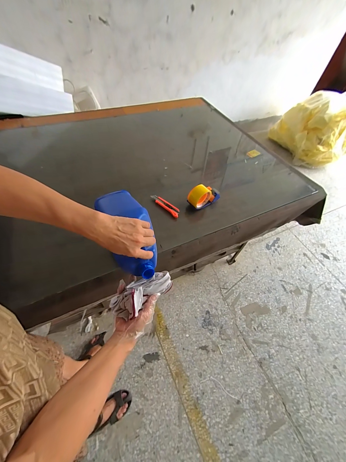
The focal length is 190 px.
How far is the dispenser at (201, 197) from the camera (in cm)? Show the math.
Edge pixels: (189, 204), (216, 190)
True size ≈ 12.9 cm
Size in the image = sqrt((216 - 189)^2 + (204 - 190)^2) = 30 px
Distance from the camera = focal length * true size / size in the image = 190 * 12.9 / 30 = 81.7 cm
